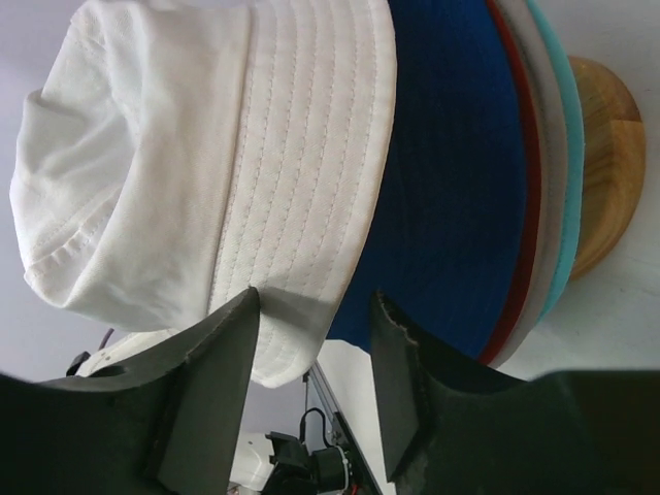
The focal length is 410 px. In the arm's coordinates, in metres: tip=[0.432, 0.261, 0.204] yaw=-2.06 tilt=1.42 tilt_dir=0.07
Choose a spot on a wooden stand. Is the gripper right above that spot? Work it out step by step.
Wooden stand: pixel (615, 152)
Where the gripper would land: (313, 298)
Offset right in the image ≈ -0.006 m (measured in the arm's xy plane; from this camera angle, the point appears right of the landing spot)
Offset up in the image ≈ 0.076 m
Image right, in the arm's axes = (cos(yaw), sin(yaw)) = (cos(-2.06), sin(-2.06)) = (-0.470, -0.883)
Image up, in the arm's axes = (-sin(yaw), cos(yaw)) = (0.883, -0.470)
Move = offset right · image right + offset up · image up = -0.006 · (-0.470, -0.883) + 0.076 · (0.883, -0.470) = (0.070, -0.030) m
New position = tip + move = (0.432, 0.261) + (0.070, -0.030) = (0.502, 0.231) m
Length of the move = √(0.070² + (-0.030)²) = 0.076 m
Lined up (within 0.02 m)? 0.076 ≥ 0.02, so no
